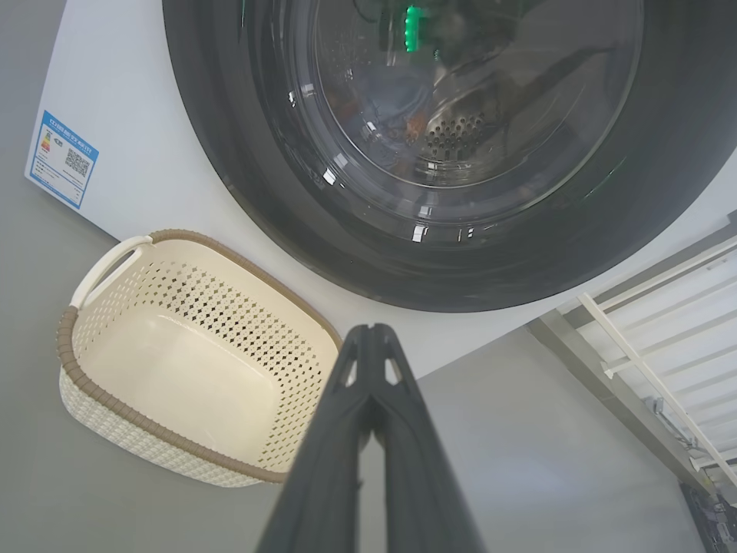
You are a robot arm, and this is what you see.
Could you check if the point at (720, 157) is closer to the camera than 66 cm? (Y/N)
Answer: Y
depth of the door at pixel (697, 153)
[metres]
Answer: roughly 0.290 m
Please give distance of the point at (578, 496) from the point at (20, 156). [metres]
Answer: roughly 1.460 m
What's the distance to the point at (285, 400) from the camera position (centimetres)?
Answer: roughly 53.8 cm
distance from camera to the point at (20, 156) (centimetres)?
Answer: roughly 49.6 cm
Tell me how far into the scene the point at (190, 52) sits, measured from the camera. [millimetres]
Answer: roughly 318 mm
